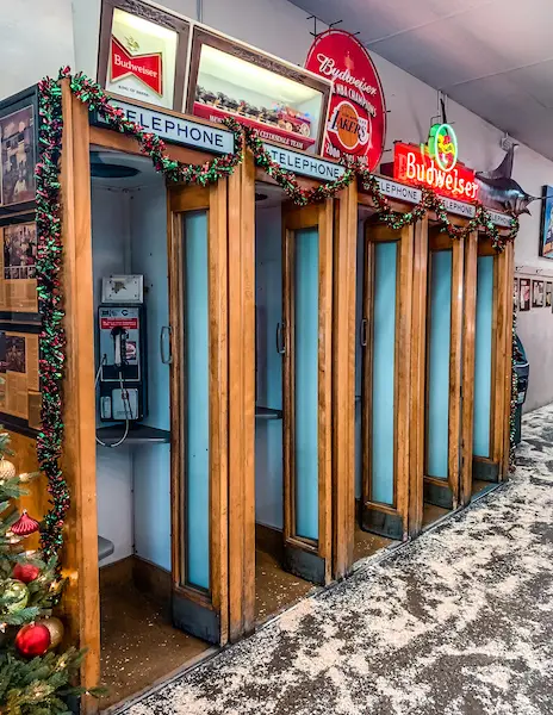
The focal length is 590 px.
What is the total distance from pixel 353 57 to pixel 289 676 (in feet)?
13.9

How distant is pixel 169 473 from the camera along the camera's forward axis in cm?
352

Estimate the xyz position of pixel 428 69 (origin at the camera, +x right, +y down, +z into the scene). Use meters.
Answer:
(1.52, -2.88, 5.93)

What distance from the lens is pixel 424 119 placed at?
6312 millimetres

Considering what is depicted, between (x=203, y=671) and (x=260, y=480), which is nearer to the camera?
(x=203, y=671)

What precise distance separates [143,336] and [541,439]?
21.1 feet

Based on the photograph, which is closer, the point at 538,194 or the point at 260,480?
the point at 260,480

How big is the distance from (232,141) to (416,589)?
2.96 meters

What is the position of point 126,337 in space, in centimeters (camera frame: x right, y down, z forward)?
(-90, -12, 356)

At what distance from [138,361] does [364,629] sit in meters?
2.02

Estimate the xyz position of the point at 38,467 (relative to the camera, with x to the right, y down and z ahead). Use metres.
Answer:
(-1.02, 0.48, 2.56)

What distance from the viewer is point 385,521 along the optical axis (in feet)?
15.5

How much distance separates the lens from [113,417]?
11.8ft

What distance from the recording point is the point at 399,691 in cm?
282

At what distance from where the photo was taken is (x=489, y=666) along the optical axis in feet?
9.88

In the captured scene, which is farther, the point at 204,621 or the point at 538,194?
the point at 538,194

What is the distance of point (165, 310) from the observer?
11.7ft

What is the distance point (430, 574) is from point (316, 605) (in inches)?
36.4

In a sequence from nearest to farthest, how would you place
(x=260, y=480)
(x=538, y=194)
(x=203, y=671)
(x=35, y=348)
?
1. (x=35, y=348)
2. (x=203, y=671)
3. (x=260, y=480)
4. (x=538, y=194)

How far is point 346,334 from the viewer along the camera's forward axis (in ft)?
12.6

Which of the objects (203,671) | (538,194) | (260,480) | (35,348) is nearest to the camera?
(35,348)

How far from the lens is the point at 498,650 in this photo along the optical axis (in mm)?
3160

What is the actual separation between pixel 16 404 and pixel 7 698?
3.89 ft
